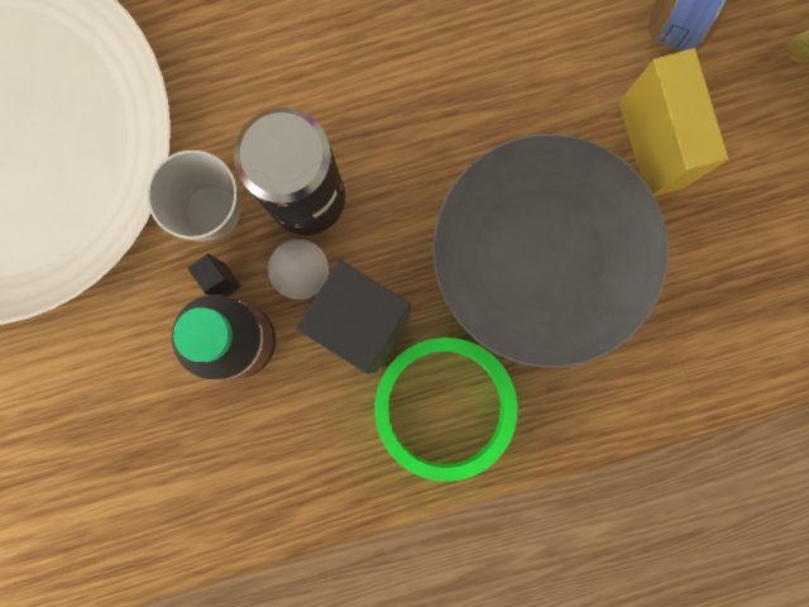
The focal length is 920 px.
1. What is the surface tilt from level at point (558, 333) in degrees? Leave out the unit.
41
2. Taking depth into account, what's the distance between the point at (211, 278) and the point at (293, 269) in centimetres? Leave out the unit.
5
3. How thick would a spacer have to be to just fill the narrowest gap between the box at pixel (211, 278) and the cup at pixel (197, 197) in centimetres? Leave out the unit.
1
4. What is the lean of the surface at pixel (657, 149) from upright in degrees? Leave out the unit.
0
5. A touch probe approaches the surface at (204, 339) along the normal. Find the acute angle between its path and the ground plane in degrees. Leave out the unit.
90
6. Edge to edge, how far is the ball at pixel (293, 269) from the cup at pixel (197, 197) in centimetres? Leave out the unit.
3
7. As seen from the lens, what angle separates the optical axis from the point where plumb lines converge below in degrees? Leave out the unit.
4
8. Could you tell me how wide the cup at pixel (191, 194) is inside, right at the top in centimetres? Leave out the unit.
5
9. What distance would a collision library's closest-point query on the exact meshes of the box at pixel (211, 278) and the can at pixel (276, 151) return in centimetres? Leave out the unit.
4
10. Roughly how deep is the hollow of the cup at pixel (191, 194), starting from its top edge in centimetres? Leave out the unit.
6
